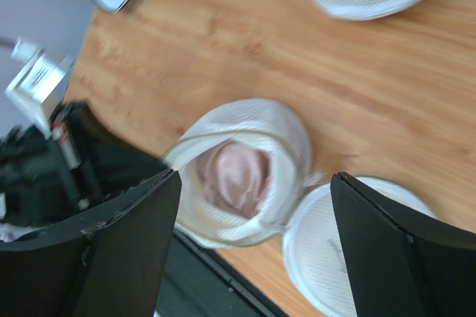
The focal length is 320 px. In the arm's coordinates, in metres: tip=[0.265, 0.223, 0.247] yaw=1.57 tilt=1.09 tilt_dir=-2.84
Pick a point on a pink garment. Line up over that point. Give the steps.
Pink garment: at (233, 171)
Spot straight below the gripper: (361, 178)
Gap right in the picture ≈ -0.138 m
Gap up in the picture ≈ 0.009 m
Picture right, in the arm's axes = (cos(yaw), sin(yaw)) = (cos(1.57), sin(1.57)) = (0.001, 1.000)
Picture up, in the arm's axes = (-sin(yaw), cos(yaw)) = (-1.000, 0.001)
Move = gap right × picture right + gap up × picture up = -0.138 × (0.001, 1.000) + 0.009 × (-1.000, 0.001) = (-0.009, -0.138) m
Goal = tip + move = (0.265, 0.223) + (-0.009, -0.138) = (0.256, 0.085) m
Distance to move = √((-0.009)² + (-0.138)²) = 0.138 m
Lined up before the move (within 0.02 m)? 0.138 ≥ 0.02, so no
